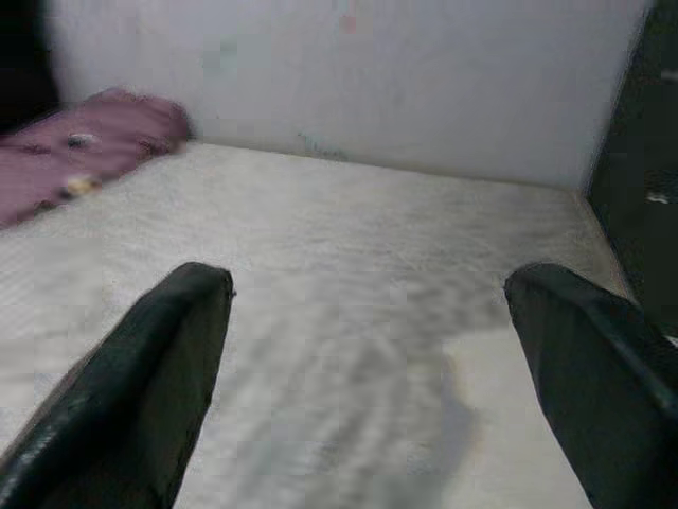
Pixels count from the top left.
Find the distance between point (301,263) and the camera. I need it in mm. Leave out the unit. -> 844
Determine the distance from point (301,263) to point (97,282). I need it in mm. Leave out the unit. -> 371
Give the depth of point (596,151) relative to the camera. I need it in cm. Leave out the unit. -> 108.4
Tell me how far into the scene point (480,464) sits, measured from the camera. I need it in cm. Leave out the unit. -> 36.8
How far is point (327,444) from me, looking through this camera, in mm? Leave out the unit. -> 511
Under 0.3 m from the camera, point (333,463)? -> nope
